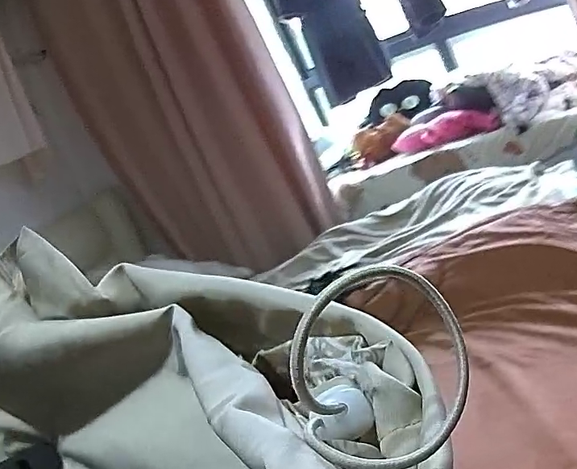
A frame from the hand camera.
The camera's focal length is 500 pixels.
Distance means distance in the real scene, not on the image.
I'd like to know the distance between the point at (283, 274) and the point at (493, 250). Roughly is fine. Answer in a sentence.
The distance separating the point at (283, 274) and the point at (493, 250) is roughly 84 centimeters.

Determine the distance from the point at (271, 98) to the point at (471, 153). Roughly is fine. Answer in a sentence.
The point at (471, 153) lies at a distance from the point at (271, 98) of about 78 centimeters.

What's the depth of the point at (493, 250) in this frame? Roughly is fine. Answer in a sentence.
Looking through the camera, the point at (493, 250) is about 98 centimeters away.

Quick one: depth of the point at (163, 107)? Roughly is fine. Answer in a sentence.
The range from the camera to the point at (163, 107) is 202 centimeters.

Depth-wise, which is further back, the point at (474, 31) or the point at (283, 274)? Answer in a sentence.
Depth comparison of the point at (474, 31) and the point at (283, 274): the farther is the point at (474, 31).

distance camera the point at (384, 134)
Roughly is fine. Answer in a sentence.
The estimated depth of the point at (384, 134) from the camera is 225 centimeters.

The point at (271, 98) is how far from the camera? Roughly is fine. Answer in a sentence.
The depth of the point at (271, 98) is 190 centimeters.

